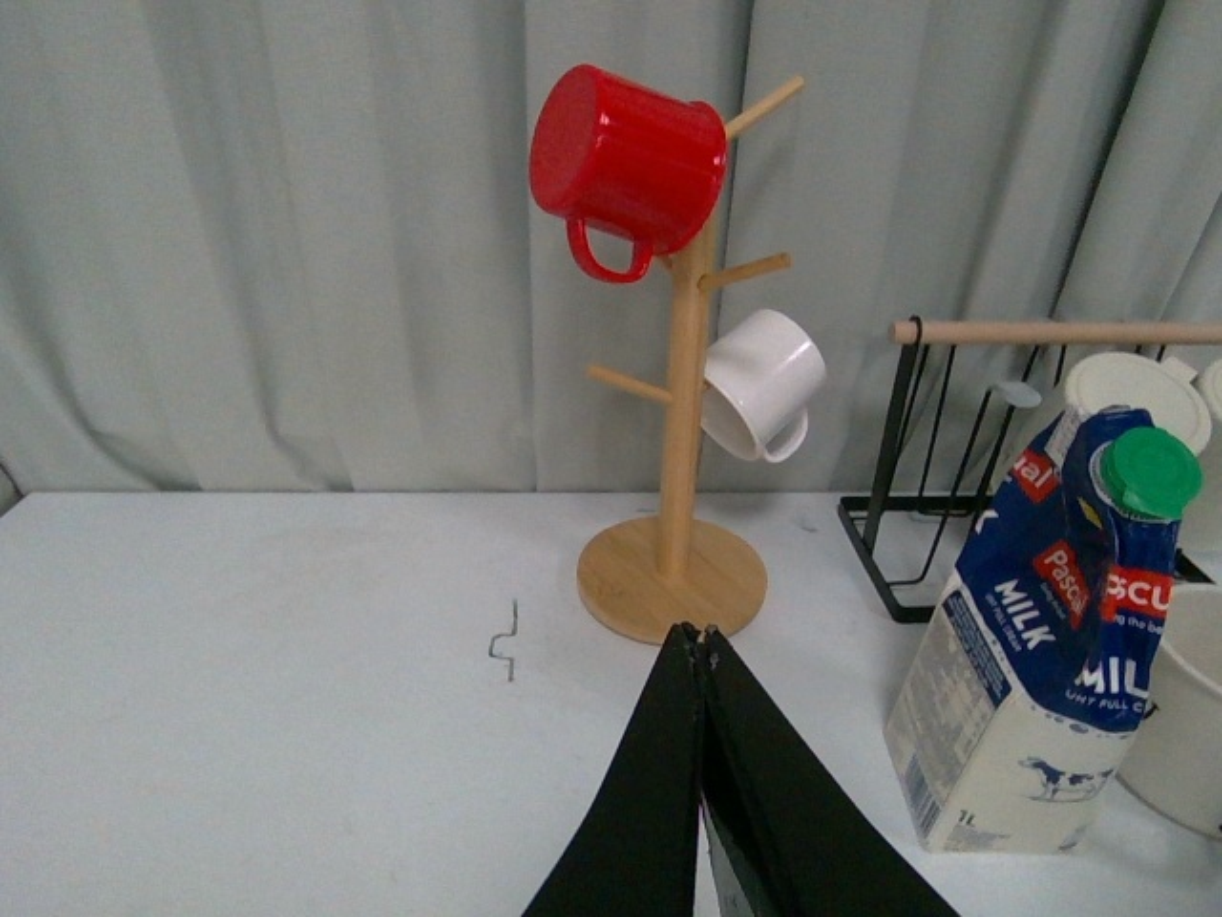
Input: How wide is the milk, for grasping purposes? No need to be exact.
Output: around 9 cm
